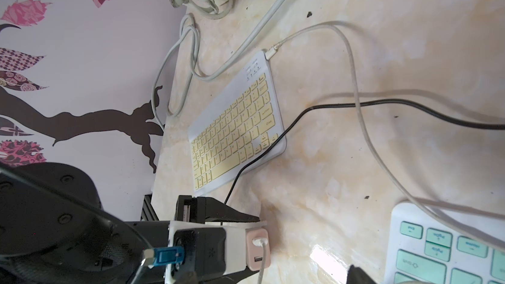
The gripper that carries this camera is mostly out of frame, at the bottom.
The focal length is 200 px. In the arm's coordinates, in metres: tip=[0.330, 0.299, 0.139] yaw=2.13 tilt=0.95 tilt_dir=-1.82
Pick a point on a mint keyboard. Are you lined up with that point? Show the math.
Mint keyboard: at (476, 274)
Where the gripper would land if it went straight down: (368, 244)
Gap right in the picture: about 0.069 m
Gap up in the picture: about -0.009 m
Picture right, in the arm's axes = (cos(yaw), sin(yaw)) = (cos(2.13), sin(2.13)) = (-0.531, 0.848)
Picture up, in the arm's axes = (-sin(yaw), cos(yaw)) = (-0.848, -0.531)
Move = gap right * picture right + gap up * picture up = 0.069 * (-0.531, 0.848) + (-0.009) * (-0.848, -0.531) = (-0.029, 0.063) m
Target = tip + move = (0.330, 0.299) + (-0.029, 0.063) = (0.301, 0.362) m
Length of the move = sqrt((-0.029)^2 + 0.063^2) = 0.069 m
Lined up (within 0.02 m)? 0.069 >= 0.02, so no
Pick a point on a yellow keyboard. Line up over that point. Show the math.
Yellow keyboard: at (235, 127)
Where the gripper would land if it went straight down: (368, 244)
Gap right in the picture: about -0.194 m
Gap up in the picture: about 0.148 m
Picture right, in the arm's axes = (cos(yaw), sin(yaw)) = (cos(2.13), sin(2.13)) = (-0.531, 0.848)
Picture up, in the arm's axes = (-sin(yaw), cos(yaw)) = (-0.848, -0.531)
Move = gap right * picture right + gap up * picture up = -0.194 * (-0.531, 0.848) + 0.148 * (-0.848, -0.531) = (-0.022, -0.243) m
Target = tip + move = (0.330, 0.299) + (-0.022, -0.243) = (0.308, 0.056) m
Length of the move = sqrt((-0.022)^2 + (-0.243)^2) = 0.244 m
Lined up already (within 0.02 m)? 0.244 >= 0.02, so no
